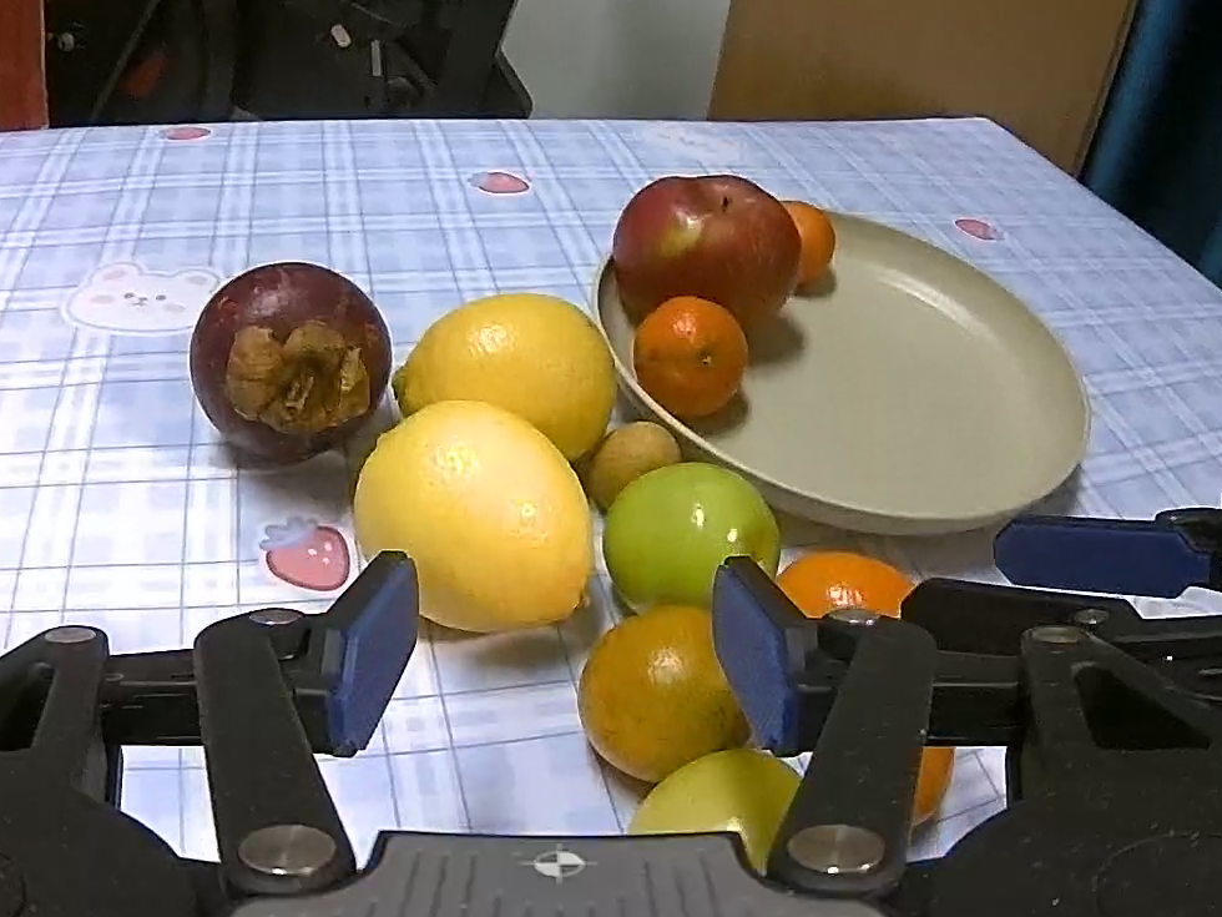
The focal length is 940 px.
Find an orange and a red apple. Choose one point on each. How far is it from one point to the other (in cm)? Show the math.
Orange: pixel (691, 352), depth ≈ 30.2 cm
Red apple: pixel (718, 240), depth ≈ 31.9 cm
Difference across the image ≈ 4.1 cm
Depth difference = 31.9 − 30.2 = 1.7 cm
Distance = √(difference across the image² + depth difference²) = √(4.1² + 1.7²) = 4.4 cm
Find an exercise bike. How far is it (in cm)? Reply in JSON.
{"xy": [157, 31], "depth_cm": 109.5}
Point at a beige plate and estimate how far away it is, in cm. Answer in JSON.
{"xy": [905, 397], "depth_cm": 34.2}
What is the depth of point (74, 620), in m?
0.223
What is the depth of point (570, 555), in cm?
22.4
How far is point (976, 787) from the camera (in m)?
0.212
